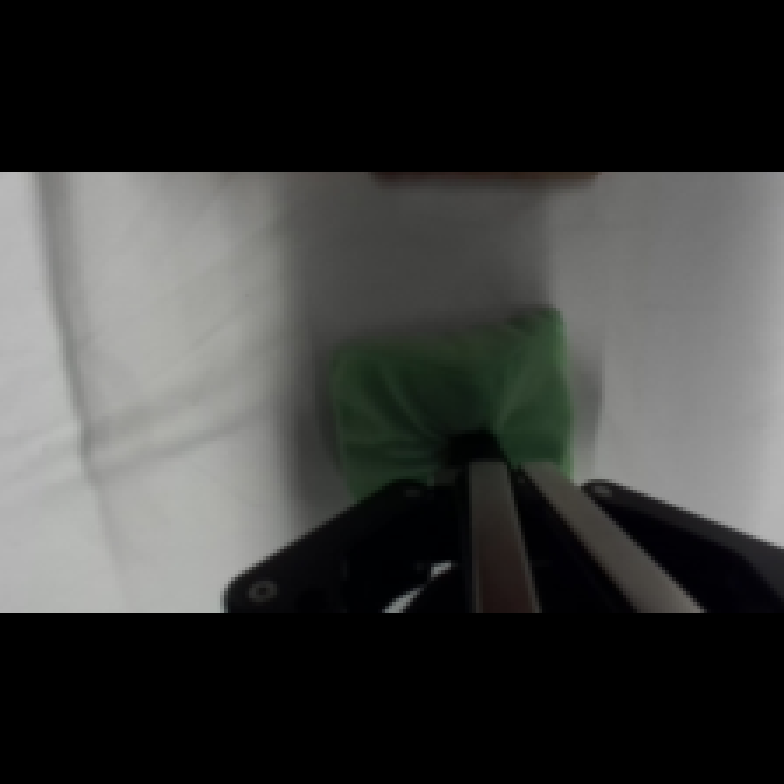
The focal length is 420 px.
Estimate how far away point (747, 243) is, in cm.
17.5
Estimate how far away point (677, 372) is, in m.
0.188
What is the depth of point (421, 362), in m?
0.158
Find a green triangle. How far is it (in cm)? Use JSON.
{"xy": [453, 407], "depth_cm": 15.9}
